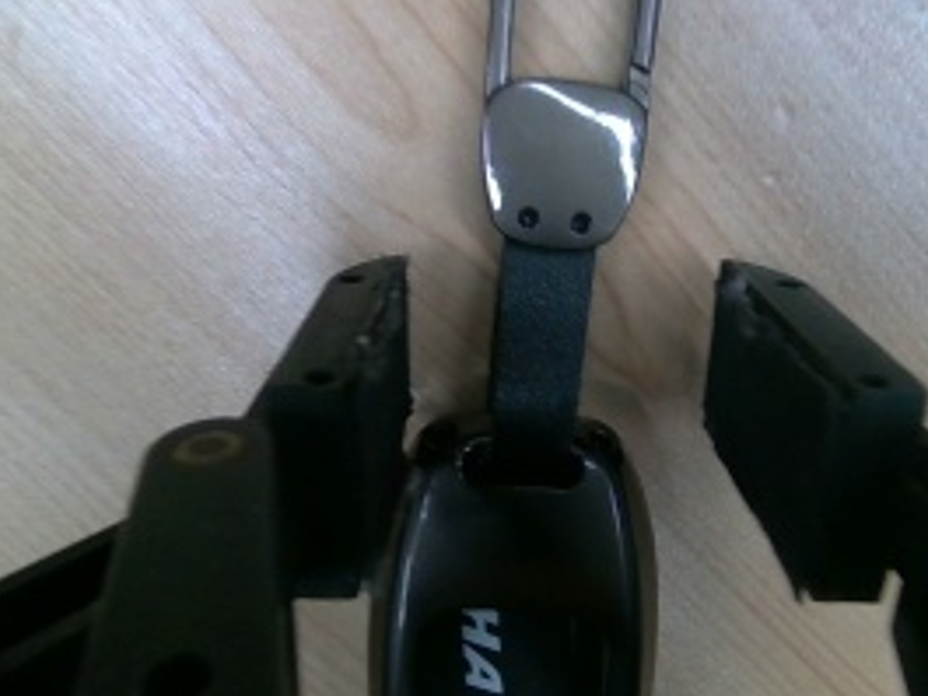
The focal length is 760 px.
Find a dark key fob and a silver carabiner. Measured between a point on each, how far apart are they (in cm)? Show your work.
Dark key fob: pixel (513, 596), depth ≈ 8.5 cm
Silver carabiner: pixel (565, 127), depth ≈ 8.1 cm
Difference across the image ≈ 5.2 cm
Depth difference = 8.5 - 8.1 = 0.4 cm
Straight-line distance = sqrt(difference across the image^2 + depth difference^2) = sqrt(5.2^2 + 0.4^2) = 5.2 cm
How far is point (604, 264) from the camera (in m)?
0.108
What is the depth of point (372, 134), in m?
0.104
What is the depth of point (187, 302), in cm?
11.0
